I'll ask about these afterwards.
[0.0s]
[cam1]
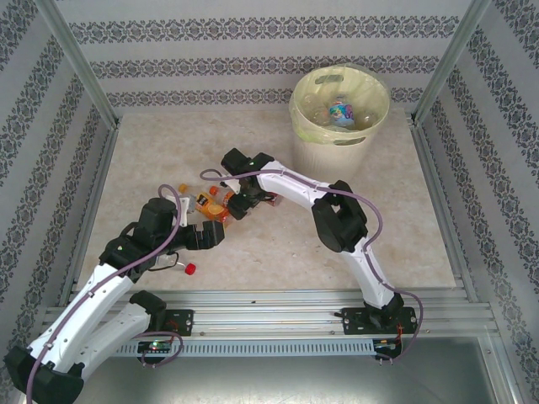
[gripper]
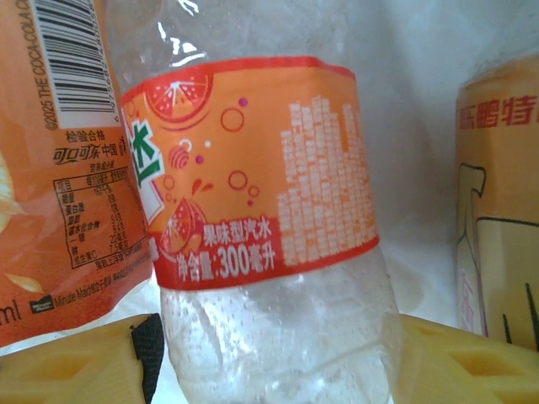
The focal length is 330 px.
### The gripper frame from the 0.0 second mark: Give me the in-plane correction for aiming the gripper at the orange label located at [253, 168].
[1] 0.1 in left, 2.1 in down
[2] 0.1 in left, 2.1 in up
[2]

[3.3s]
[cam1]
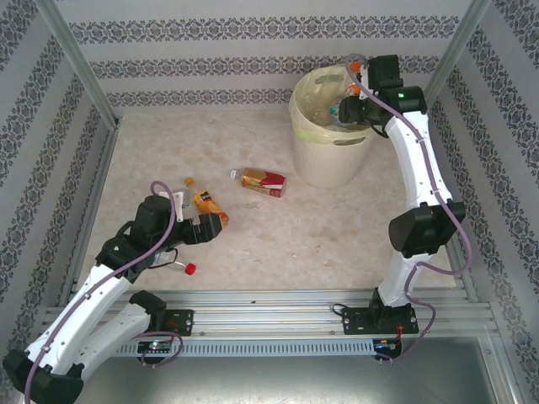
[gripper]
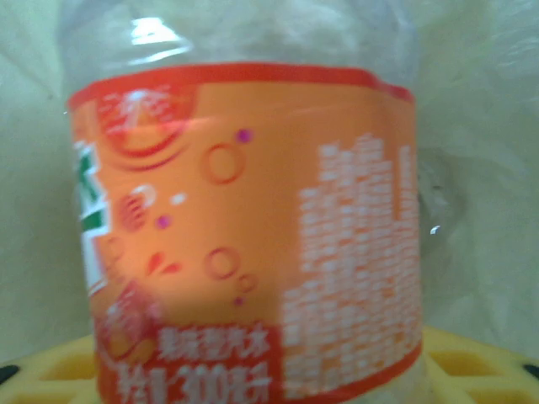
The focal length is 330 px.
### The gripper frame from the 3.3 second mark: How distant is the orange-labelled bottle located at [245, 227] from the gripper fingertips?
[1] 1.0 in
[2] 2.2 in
[2]

